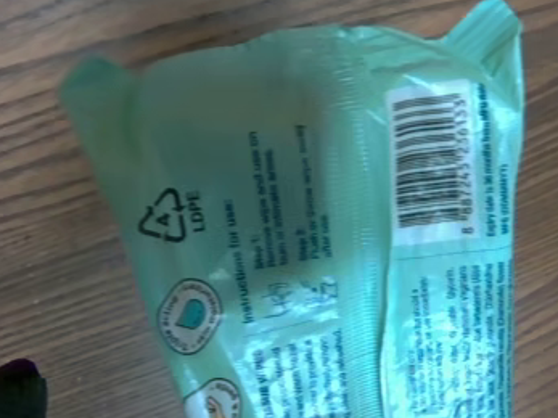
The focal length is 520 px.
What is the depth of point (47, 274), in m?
0.190
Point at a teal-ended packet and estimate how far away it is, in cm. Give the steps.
Location: (306, 150)
Edges: (145, 299), (512, 242)
Span in the image = sqrt((512 - 145)^2 + (299 - 242)^2) = 371 px
Physical span: about 6.7 cm
Depth = focal length * physical span / span in the image = 520 * 6.7 / 371 = 9.4 cm
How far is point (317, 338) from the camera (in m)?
0.096
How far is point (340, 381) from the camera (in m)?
0.100
